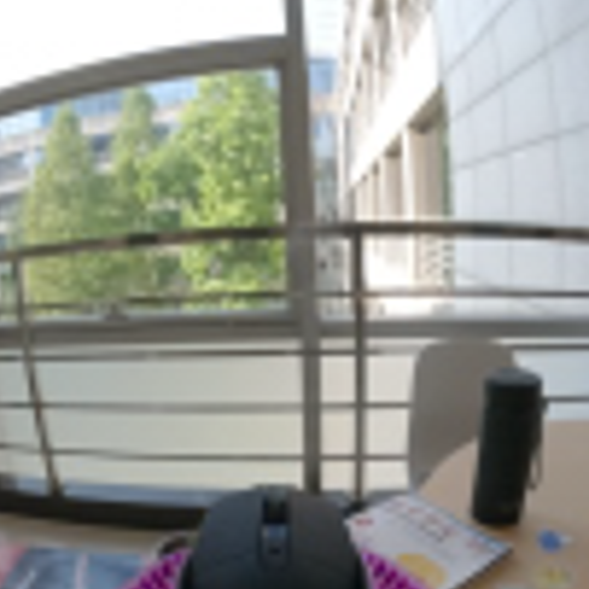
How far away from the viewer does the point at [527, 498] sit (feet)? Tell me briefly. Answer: Measured from the camera, the point at [527, 498] is 2.2ft away.
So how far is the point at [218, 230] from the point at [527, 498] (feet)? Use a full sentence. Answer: Measured in 3D, the distance from the point at [218, 230] to the point at [527, 498] is 4.4ft.
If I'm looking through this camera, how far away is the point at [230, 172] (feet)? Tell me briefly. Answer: The camera depth at the point at [230, 172] is 5.9ft.
